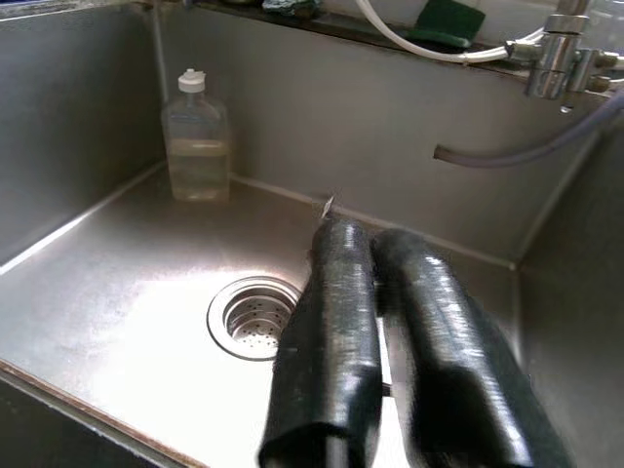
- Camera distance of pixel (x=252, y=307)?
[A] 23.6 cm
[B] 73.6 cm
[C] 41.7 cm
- [C] 41.7 cm
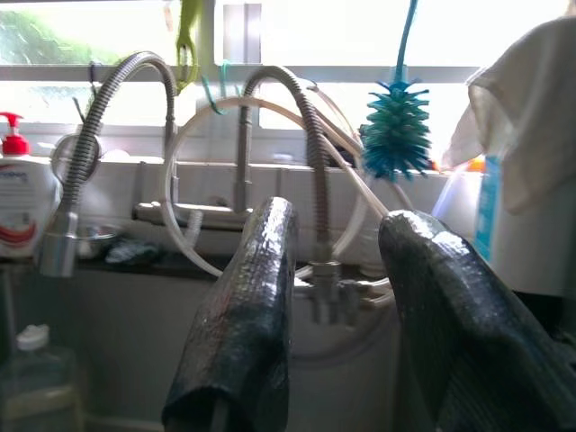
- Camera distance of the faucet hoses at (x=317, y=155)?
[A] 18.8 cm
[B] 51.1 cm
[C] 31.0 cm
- [C] 31.0 cm
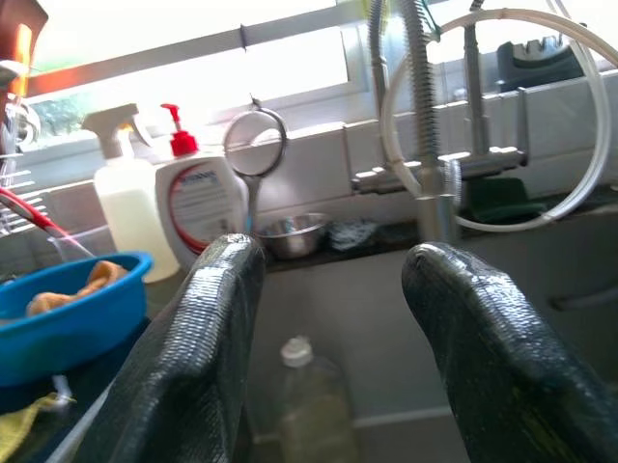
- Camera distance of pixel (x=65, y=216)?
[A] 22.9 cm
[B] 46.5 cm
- [B] 46.5 cm
